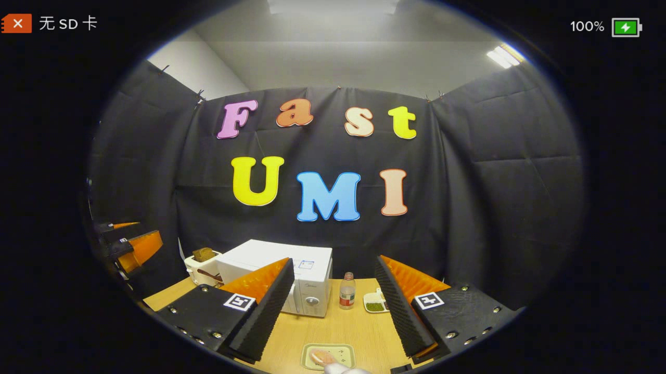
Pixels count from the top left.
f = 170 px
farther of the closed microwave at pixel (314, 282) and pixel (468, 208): pixel (468, 208)
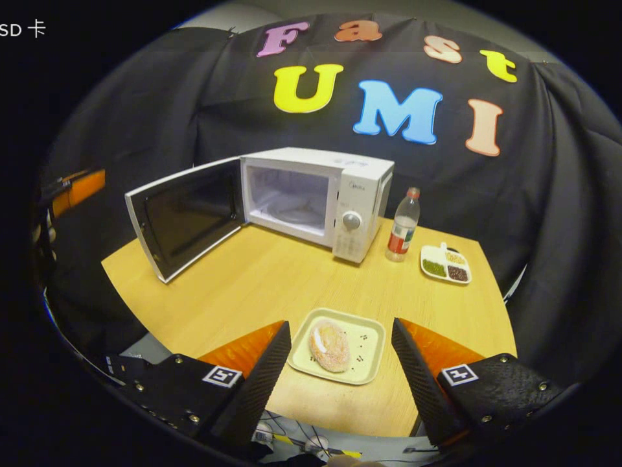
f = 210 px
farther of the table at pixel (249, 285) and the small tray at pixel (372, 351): the table
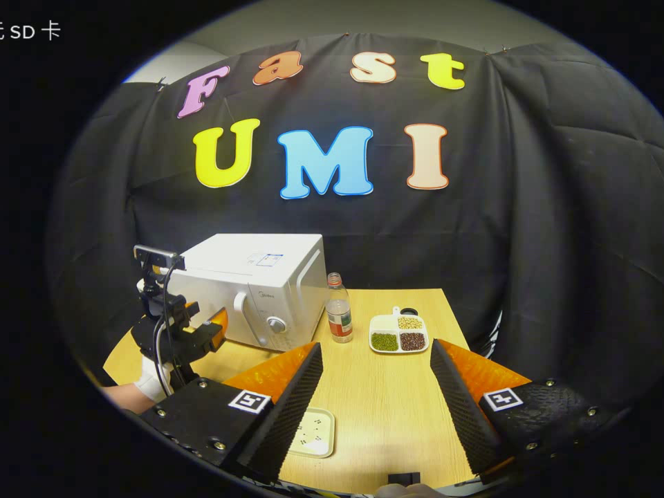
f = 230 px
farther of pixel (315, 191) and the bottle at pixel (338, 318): pixel (315, 191)
